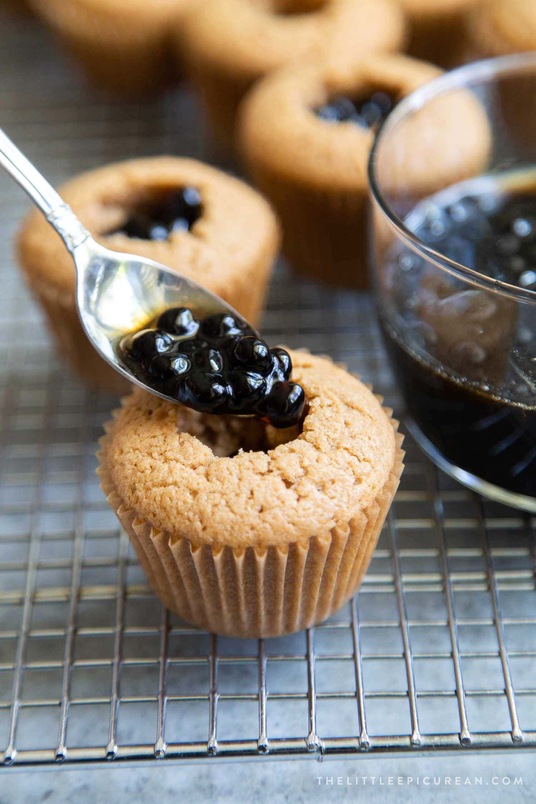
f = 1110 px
Input: how far between the cupcake liner @ (259, 571) and the spoon bowl @ (131, 297)
Don't use digits.
Output: Eight centimetres
Input: What is the distance between the camera and the cupcake liner @ (259, 571)? Don't use digits.
Output: Twenty-four centimetres
Input: how far away is the cupcake @ (255, 503) from the camera in this shot
Don't use digits.
Output: Twenty-four centimetres
Input: Has the surface at (87, 660) got more than 20 centimetres of space between it and the camera? Yes or no?
Output: Yes
Input: Between the surface at (522, 34) and the spoon bowl @ (131, 297), which is at greater depth?
Output: The surface at (522, 34)
Input: Is the surface at (212, 639) further back in the scene than the surface at (497, 73)? Yes or no?
Output: No
